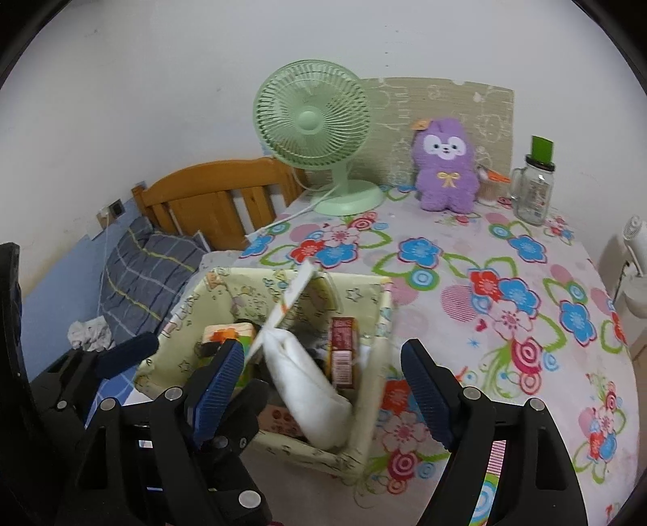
the point at (475,135) depth (from camera) = 43.1 cm
deeper of the point at (272,249) and the point at (435,373) = the point at (272,249)
camera proximity the point at (303,280) vs the point at (286,107) = the point at (303,280)
larger camera distance the point at (187,205) or the point at (493,194) = the point at (187,205)
spatial distance the point at (435,373) to the point at (272,249) = 40.8 cm
3D distance between the point at (303,280) and the point at (286,107) = 34.7 cm
